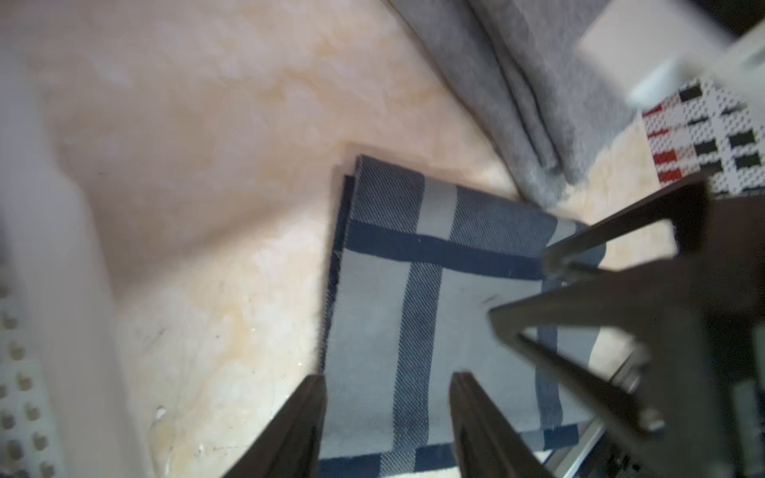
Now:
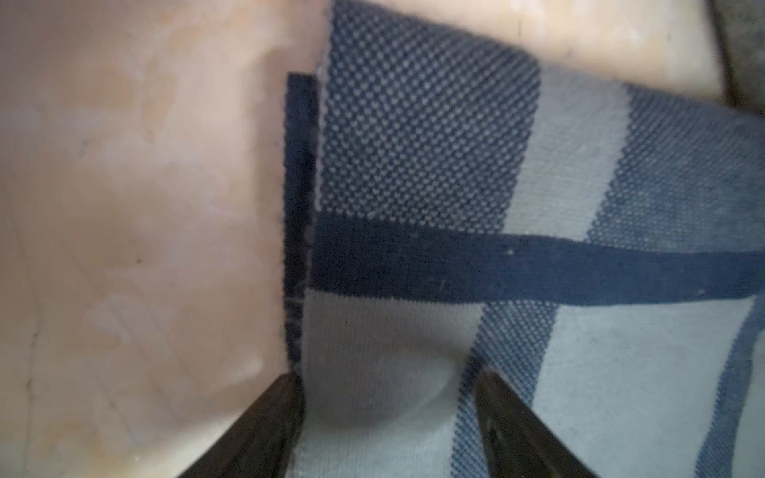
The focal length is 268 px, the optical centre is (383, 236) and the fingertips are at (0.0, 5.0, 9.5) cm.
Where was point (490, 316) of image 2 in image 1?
[414, 269]
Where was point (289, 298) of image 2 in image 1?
[336, 252]
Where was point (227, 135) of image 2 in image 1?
[318, 191]
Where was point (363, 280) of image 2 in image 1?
[365, 246]
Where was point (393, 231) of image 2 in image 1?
[376, 228]
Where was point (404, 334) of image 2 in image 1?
[379, 272]
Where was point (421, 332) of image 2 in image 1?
[386, 273]
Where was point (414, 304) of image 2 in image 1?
[383, 259]
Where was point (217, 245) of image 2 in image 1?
[305, 233]
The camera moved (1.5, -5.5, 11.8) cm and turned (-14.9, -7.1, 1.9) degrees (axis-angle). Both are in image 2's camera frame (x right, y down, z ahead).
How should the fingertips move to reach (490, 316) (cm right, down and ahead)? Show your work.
Same point in image 1: (414, 269)
Lens distortion: small
Corrected for the turn = (414, 269) rotated by (14.9, 7.1, -1.9) degrees = (449, 197)
Parallax in y = 197 - 316 = -119 px
Pixels from centre = 197 - 236 = -39 px
Depth = (focal length × move down - pixels from centre × move ahead) / parallax = (268 × (-5.5) - (-39) × 11.8) / (-119) = (-1474 - (-460.2)) / (-119) = -1013.8 / (-119) = 8.5 cm
Right of the camera = (x - centre x) × depth / focal length = (490 - 383) × 8.5 / 268 = 3.4 cm
Down from the camera = (y - centre y) × depth / focal length = (316 - 236) × 8.5 / 268 = 2.5 cm
Offset = (right, down, depth) - fingertips = (3.4, 2.5, 8.5) - (0.0, 5.0, 9.5) = (3.4, -2.5, -1.0) cm
Between the fingers? no
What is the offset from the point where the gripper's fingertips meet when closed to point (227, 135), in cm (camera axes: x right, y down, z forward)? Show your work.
Same point in image 1: (318, 191)
Lens distortion: small
Corrected for the turn = (318, 191) rotated by (14.9, 7.1, -1.9) degrees = (346, 118)
Parallax in x = 346 - 227 = 119 px
Pixels from centre = 346 - 383 = -37 px
Depth = (focal length × move right - pixels from centre × move ahead) / parallax = (268 × 1.5 - (-37) × 11.8) / 119 = (402 - (-436.6)) / 119 = 838.6 / 119 = 7.0 cm
Right of the camera ≈ -4.1 cm
Down from the camera ≈ -2.5 cm
Offset = (right, down, depth) - fingertips = (-4.1, -2.5, 7.0) - (0.0, 5.0, 9.5) = (-4.1, -7.5, -2.5) cm
Between the fingers? no
